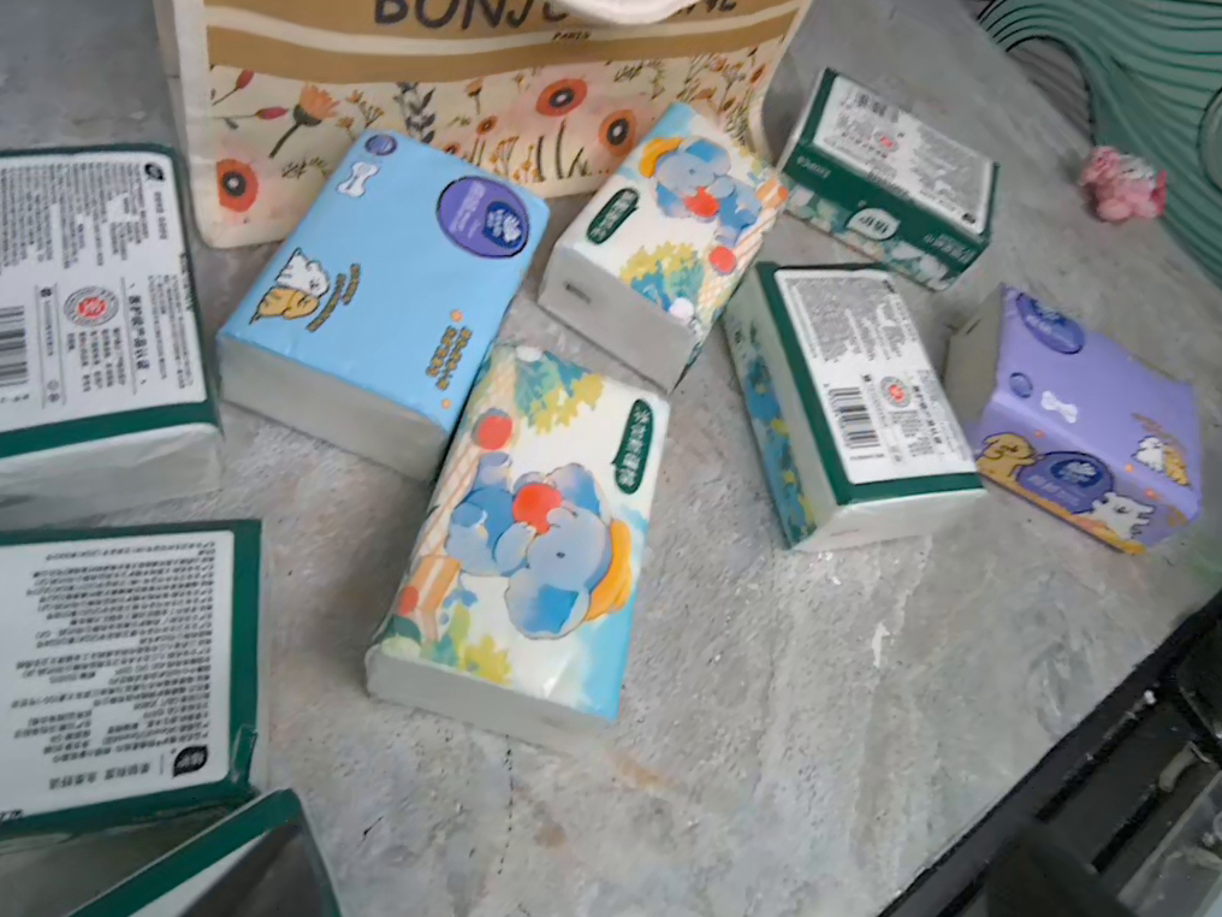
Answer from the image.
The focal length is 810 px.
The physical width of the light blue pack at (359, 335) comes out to 9.7 centimeters.
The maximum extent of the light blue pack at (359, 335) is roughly 14.0 centimeters.
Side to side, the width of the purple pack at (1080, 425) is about 10.5 centimeters.
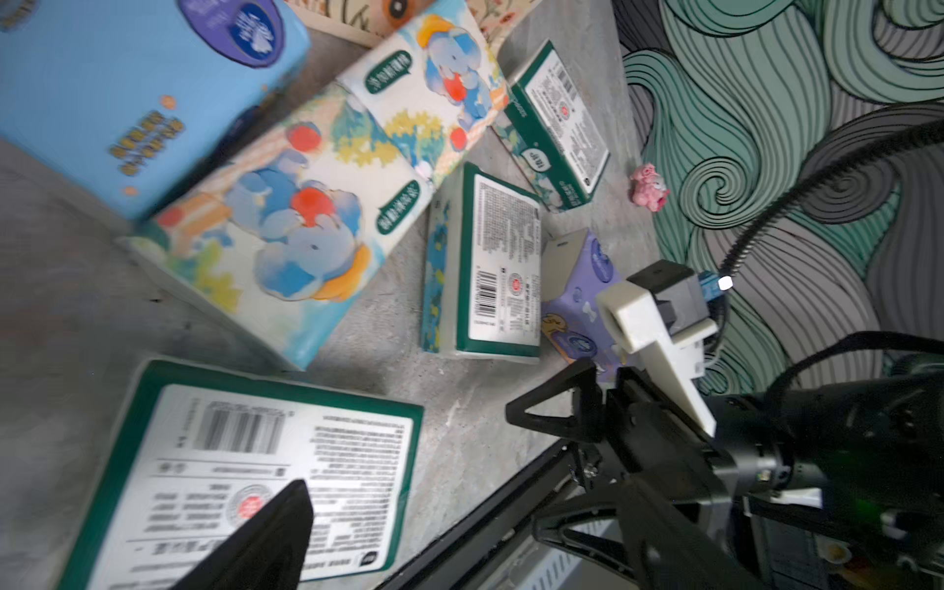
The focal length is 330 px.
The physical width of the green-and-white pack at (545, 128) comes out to 9.9 centimeters.
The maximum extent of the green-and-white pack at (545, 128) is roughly 14.5 centimeters.
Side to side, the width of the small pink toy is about 5.8 centimeters.
